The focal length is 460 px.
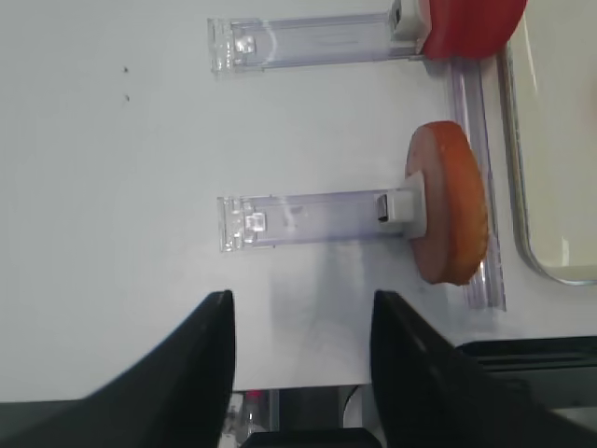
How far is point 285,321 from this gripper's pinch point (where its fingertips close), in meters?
0.195

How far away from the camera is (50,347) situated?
30.8cm

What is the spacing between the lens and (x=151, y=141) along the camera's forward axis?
0.322m

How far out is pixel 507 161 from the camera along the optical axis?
318mm

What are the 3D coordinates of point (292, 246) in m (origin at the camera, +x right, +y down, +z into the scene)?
(-0.005, 0.030, 0.313)

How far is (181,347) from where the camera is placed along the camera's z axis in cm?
8.7

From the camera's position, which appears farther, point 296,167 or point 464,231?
point 296,167

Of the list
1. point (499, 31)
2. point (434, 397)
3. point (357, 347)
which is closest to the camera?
point (434, 397)

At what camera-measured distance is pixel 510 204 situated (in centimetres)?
31.5

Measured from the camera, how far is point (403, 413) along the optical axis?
0.090 metres

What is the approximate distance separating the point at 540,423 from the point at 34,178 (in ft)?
1.112

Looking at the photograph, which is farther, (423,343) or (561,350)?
(561,350)

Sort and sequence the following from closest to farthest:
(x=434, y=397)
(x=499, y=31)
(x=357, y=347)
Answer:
1. (x=434, y=397)
2. (x=499, y=31)
3. (x=357, y=347)

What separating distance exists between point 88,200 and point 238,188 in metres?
0.104

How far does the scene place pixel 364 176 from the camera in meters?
0.318

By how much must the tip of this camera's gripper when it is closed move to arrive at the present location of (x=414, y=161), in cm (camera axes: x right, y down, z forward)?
(6.7, -5.2, 15.1)

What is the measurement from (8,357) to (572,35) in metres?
0.448

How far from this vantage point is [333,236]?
1.029ft

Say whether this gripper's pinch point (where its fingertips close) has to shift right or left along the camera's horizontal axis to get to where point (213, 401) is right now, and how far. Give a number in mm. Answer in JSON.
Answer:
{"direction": "left", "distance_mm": 19}

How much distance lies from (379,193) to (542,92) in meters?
0.136

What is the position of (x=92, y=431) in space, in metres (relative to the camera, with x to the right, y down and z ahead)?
(-0.027, 0.030, 0.060)

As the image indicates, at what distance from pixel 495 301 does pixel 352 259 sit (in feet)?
0.329

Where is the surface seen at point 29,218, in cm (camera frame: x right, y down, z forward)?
(-18.6, 1.1, 31.7)

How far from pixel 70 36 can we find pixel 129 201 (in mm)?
126

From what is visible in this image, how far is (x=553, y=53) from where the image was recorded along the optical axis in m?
0.326

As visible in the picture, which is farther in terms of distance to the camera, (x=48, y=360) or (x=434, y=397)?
(x=48, y=360)

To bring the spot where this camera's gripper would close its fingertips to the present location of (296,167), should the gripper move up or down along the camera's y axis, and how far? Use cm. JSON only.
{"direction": "up", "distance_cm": 5.3}
